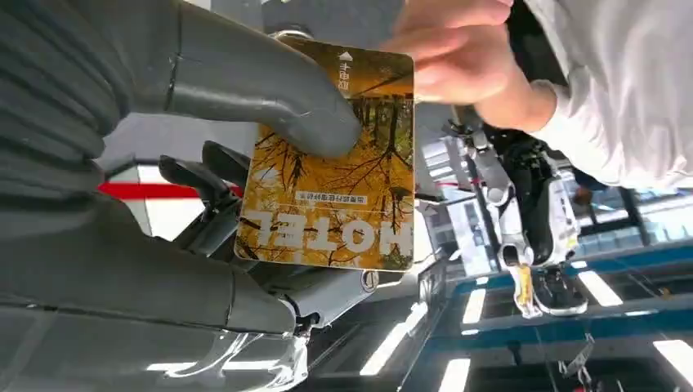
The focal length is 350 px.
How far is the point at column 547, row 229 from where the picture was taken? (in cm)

160.7 cm.

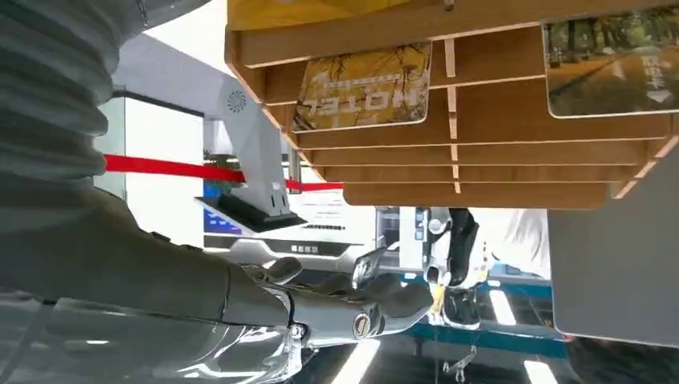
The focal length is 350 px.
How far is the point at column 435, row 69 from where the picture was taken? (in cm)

15.2 cm.

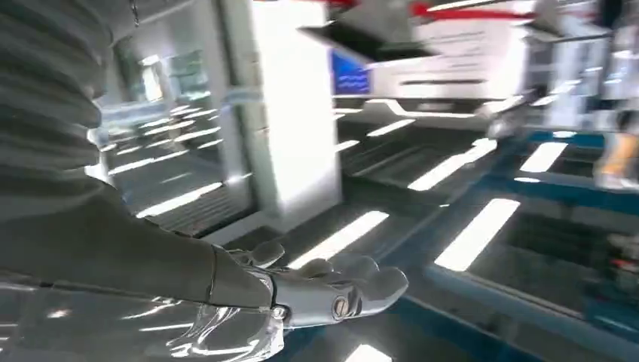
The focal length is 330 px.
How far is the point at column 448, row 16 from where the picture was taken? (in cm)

160.6 cm.

